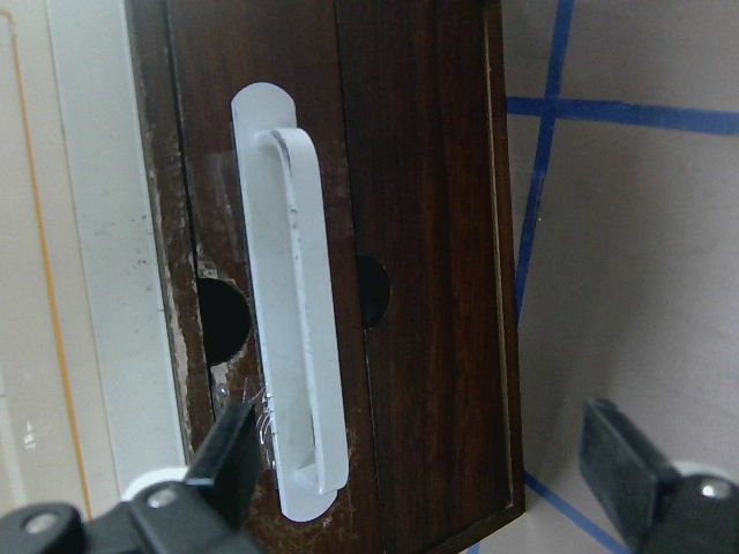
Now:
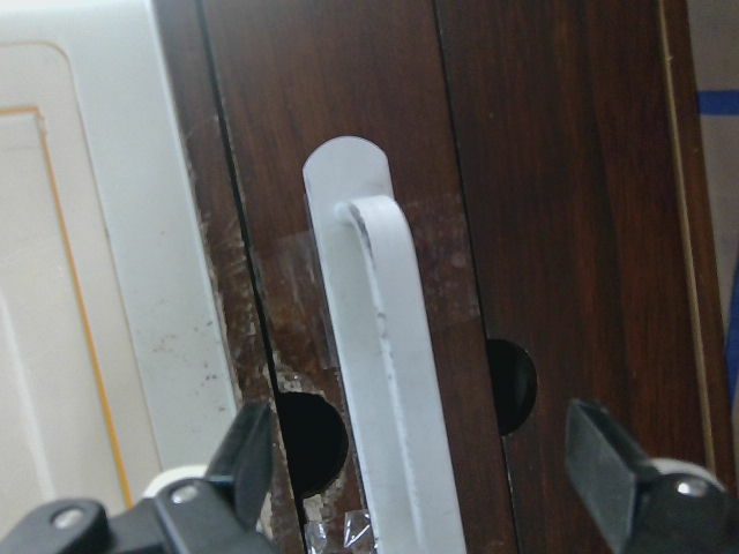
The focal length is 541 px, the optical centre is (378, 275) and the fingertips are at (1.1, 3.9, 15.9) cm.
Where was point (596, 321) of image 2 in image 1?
[432, 251]
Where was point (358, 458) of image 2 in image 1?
[258, 334]
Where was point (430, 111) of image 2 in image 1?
[326, 76]
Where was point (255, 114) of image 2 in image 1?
[197, 53]
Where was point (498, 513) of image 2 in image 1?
[358, 386]
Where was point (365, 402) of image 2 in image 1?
[267, 289]
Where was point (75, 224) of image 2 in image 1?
[36, 118]
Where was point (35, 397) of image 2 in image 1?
out of view
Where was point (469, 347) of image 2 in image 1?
[344, 259]
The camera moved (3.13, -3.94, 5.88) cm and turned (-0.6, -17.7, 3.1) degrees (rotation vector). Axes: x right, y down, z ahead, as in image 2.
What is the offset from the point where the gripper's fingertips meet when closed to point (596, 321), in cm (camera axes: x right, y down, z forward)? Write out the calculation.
Match in image 1: (432, 251)
Lens distortion: small
Without the rotation = (432, 251) rotated by (0.6, 17.7, -3.1) degrees = (610, 235)
Parallax in y = 235 - 321 = -86 px
Pixels from centre = 235 - 275 = -40 px
Depth = (focal length * move down - pixels from centre * move ahead) / parallax = (541 * (-3.94) - (-40) * 5.88) / (-86) = (-2131.54 - (-235.2)) / (-86) = -1896.34 / (-86) = 22.1 cm
Right of the camera = (x - centre x) * depth / focal length = (596 - 378) * 22.1 / 541 = 8.9 cm
Down from the camera = (y - centre y) * depth / focal length = (321 - 275) * 22.1 / 541 = 1.9 cm
From the fingertips = (right, down, depth) - fingertips = (8.9, 1.9, 22.1) - (1.1, 3.9, 15.9) = (7.8, -2.0, 6.2) cm
Between the fingers? no
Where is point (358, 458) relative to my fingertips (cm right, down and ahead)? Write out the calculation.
Match in image 1: (258, 334)
Lens distortion: small
Without the rotation = (258, 334) rotated by (0.6, 17.7, -3.1) degrees = (430, 329)
Parallax in y = 329 - 458 = -129 px
Pixels from centre = 329 - 275 = 54 px
Depth = (focal length * move down - pixels from centre * move ahead) / parallax = (541 * (-3.94) - 54 * 5.88) / (-129) = (-2131.54 - 317.52) / (-129) = -2449.06 / (-129) = 19.0 cm
Right of the camera = (x - centre x) * depth / focal length = (358 - 378) * 19.0 / 541 = -0.7 cm
Down from the camera = (y - centre y) * depth / focal length = (458 - 275) * 19.0 / 541 = 6.4 cm
From the fingertips = (right, down, depth) - fingertips = (-0.7, 6.4, 19.0) - (1.1, 3.9, 15.9) = (-1.8, 2.5, 3.1) cm
Between the fingers? no
